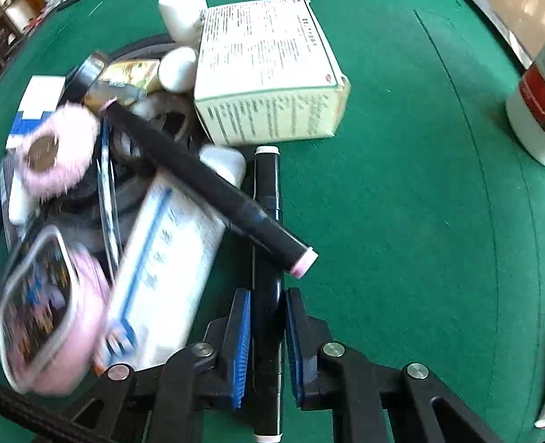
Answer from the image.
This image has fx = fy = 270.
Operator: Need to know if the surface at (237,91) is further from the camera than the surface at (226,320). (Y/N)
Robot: Y.
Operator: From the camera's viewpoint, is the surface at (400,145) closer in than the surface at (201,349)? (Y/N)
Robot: N.
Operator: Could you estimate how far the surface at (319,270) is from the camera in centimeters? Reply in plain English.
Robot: The depth of the surface at (319,270) is 13 cm.
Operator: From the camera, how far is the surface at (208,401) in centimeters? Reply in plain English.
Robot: The distance between the lens and the surface at (208,401) is 6 cm.
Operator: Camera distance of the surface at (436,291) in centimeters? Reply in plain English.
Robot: The camera's distance to the surface at (436,291) comes out to 12 cm.
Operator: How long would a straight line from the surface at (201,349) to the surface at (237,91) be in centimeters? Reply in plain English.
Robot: The segment joining the surface at (201,349) and the surface at (237,91) has a length of 11 cm.
